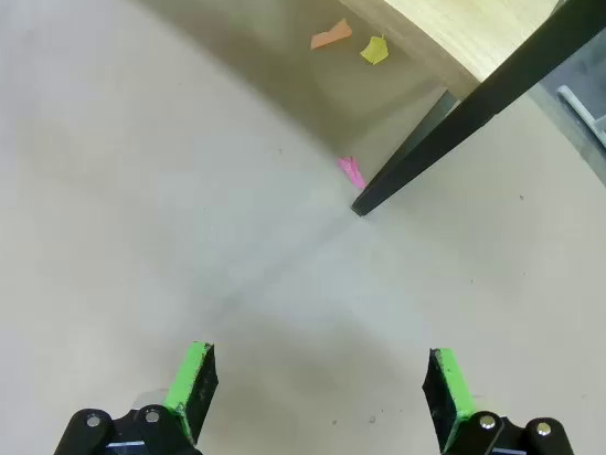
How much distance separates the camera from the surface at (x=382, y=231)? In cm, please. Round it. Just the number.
25
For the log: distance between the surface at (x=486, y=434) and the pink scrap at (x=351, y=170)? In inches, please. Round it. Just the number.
8
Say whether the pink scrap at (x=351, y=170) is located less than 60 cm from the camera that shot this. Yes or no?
Yes
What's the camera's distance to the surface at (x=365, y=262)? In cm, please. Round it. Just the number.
25
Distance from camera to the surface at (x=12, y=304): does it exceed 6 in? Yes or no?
Yes
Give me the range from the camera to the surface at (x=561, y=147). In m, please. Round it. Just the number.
0.27
